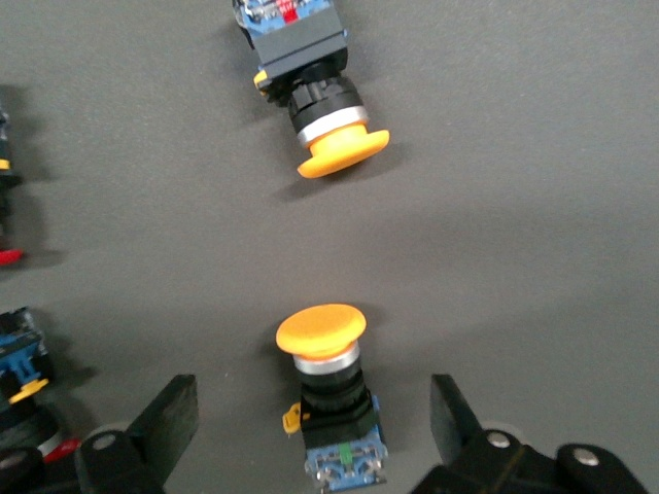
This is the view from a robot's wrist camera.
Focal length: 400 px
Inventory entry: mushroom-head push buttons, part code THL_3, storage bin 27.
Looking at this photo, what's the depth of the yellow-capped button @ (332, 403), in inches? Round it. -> around 7 inches
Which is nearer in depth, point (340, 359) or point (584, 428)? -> point (340, 359)
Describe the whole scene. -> Several industrial push buttons lie on a plain gray surface, two with yellow-orange caps and two with red parts partly cut off at the left edge. The black fingers of a gripper reach in from the bottom of the photo.
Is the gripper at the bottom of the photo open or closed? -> It is open.
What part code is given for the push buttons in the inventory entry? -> The part code given is THL_3.
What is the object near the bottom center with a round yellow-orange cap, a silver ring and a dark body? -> It is an industrial push button with a mushroom-shaped head.
